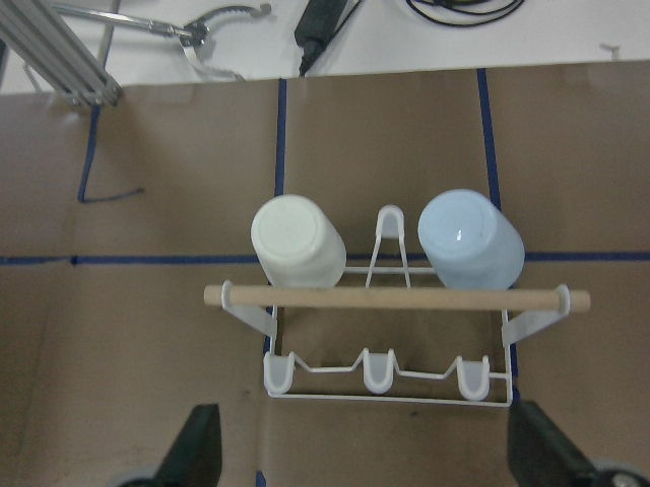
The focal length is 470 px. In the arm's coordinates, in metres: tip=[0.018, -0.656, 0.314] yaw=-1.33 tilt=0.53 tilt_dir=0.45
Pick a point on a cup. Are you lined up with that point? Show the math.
Cup: pixel (472, 246)
Where the gripper would land: (383, 433)
Offset right in the image ≈ 0.074 m
Offset up in the image ≈ 0.118 m
Image right, in the arm's axes = (cos(yaw), sin(yaw)) = (cos(-1.33), sin(-1.33)) = (0.238, -0.971)
Image up, in the arm's axes = (-sin(yaw), cos(yaw)) = (0.971, 0.238)
Move = offset right × image right + offset up × image up = 0.074 × (0.238, -0.971) + 0.118 × (0.971, 0.238) = (0.132, -0.044) m
Target = tip + move = (0.018, -0.656) + (0.132, -0.044) = (0.150, -0.700) m
Length of the move = √(0.132² + (-0.044)²) = 0.139 m
Lined up (within 0.02 m)? 0.139 ≥ 0.02, so no
